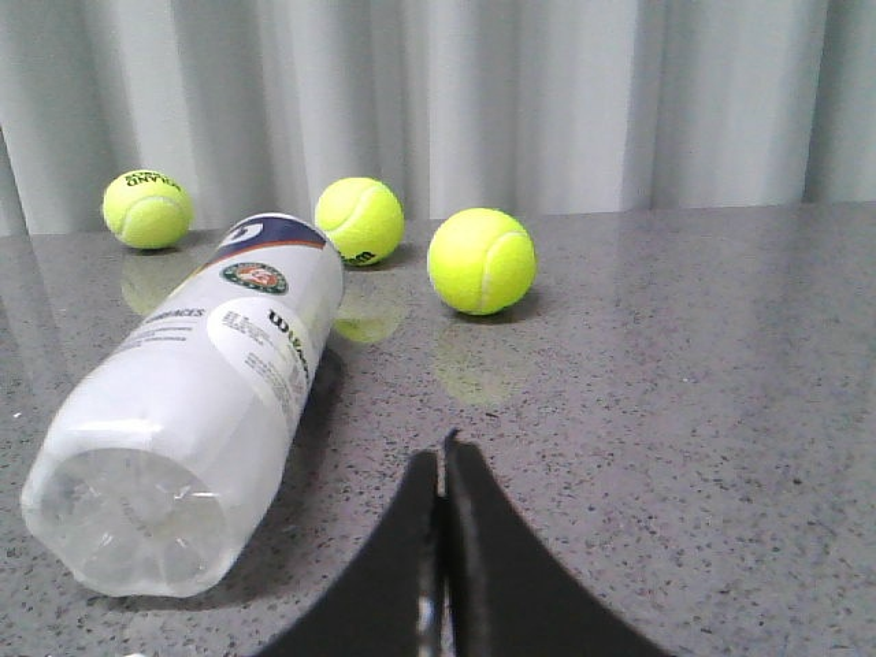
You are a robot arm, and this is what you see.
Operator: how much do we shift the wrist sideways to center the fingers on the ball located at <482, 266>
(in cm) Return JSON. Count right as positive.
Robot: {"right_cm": 2.3}
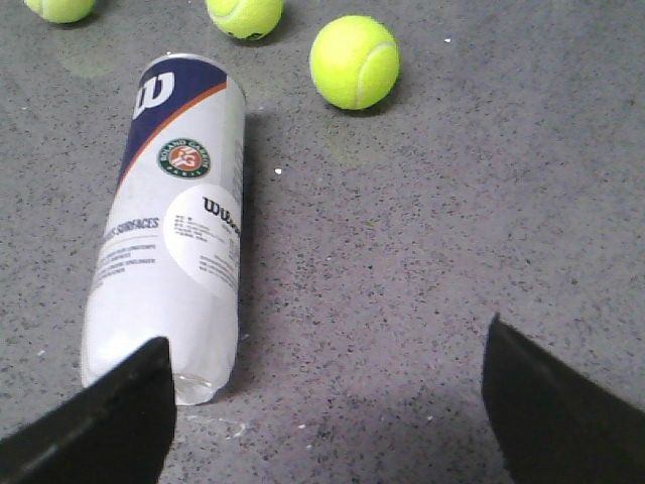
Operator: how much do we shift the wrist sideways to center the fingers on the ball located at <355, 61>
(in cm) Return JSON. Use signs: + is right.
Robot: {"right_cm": 2.0}
